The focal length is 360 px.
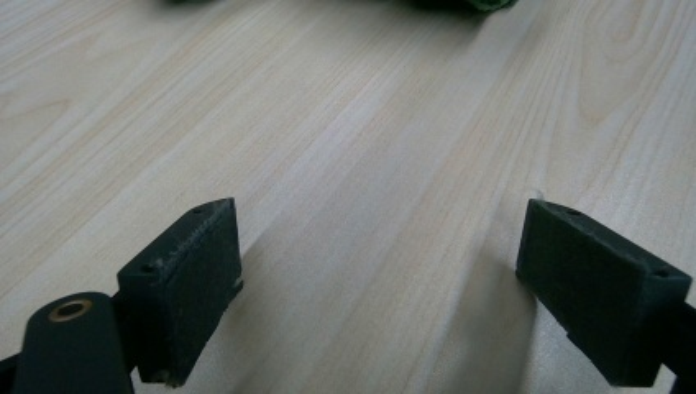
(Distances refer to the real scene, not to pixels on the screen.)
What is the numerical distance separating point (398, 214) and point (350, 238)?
0.056 ft

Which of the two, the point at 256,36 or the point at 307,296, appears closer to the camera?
the point at 307,296

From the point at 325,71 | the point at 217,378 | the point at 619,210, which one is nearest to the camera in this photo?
the point at 217,378

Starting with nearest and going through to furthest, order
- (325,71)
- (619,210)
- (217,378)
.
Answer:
1. (217,378)
2. (619,210)
3. (325,71)

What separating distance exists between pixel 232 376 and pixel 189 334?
3.2cm

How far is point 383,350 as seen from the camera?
0.093 metres

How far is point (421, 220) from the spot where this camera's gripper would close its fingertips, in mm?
13

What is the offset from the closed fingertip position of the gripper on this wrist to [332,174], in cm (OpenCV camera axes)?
(-1.5, -1.5, 0.5)

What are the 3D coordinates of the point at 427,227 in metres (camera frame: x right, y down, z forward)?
(0.024, 0.009, 0.110)

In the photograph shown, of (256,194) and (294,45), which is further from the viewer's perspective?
(294,45)

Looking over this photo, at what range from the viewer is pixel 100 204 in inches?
4.46

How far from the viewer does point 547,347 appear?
94mm

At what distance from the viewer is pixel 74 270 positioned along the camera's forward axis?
0.339 feet

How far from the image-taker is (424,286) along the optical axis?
0.101 meters

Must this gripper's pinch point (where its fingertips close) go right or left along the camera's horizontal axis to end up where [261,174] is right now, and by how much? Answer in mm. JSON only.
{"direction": "left", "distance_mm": 38}

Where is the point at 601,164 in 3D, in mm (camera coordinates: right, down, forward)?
(87, -11, 121)

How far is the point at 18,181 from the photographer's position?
0.384ft

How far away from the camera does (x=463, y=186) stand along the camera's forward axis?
117 millimetres

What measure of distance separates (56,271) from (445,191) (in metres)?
0.120

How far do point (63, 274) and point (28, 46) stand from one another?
109 mm

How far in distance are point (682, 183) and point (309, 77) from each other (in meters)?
0.135

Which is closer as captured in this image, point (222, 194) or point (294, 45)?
point (222, 194)

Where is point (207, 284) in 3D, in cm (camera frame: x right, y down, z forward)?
(-2.9, 1.8, 7.4)

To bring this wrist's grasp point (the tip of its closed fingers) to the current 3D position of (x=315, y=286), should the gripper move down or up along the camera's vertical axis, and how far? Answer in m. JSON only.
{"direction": "down", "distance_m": 0.018}

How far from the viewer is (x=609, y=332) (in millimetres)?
62

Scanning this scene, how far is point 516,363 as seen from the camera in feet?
0.301

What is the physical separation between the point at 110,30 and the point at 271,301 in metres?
0.140
